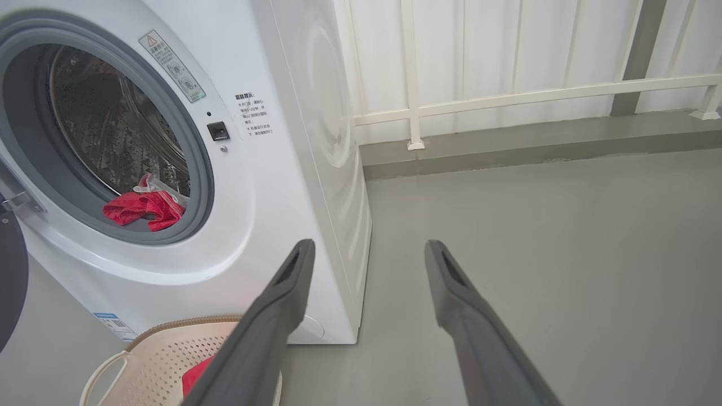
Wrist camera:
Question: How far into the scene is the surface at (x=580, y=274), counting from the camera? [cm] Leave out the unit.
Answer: 63

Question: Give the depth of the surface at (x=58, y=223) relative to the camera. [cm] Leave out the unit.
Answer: 48

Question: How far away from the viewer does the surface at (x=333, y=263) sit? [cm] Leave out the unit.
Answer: 45

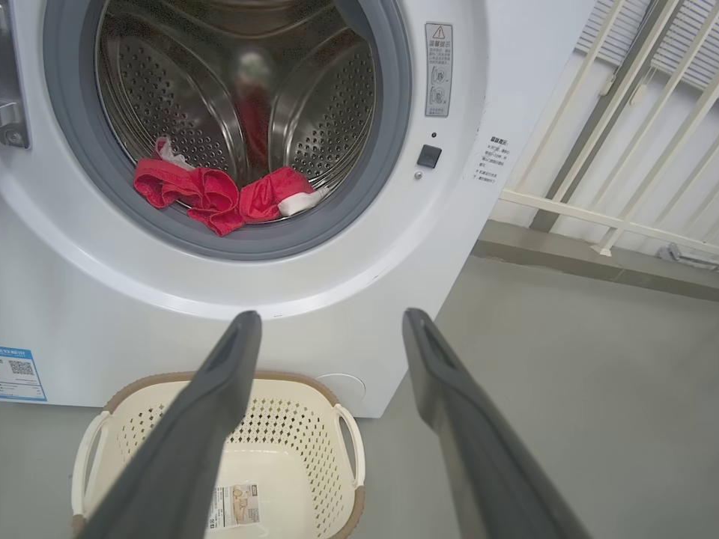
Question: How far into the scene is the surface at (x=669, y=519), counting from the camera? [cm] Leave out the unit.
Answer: 67

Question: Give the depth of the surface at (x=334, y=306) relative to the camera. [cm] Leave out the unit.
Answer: 48

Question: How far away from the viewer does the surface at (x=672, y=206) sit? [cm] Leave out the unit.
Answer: 172

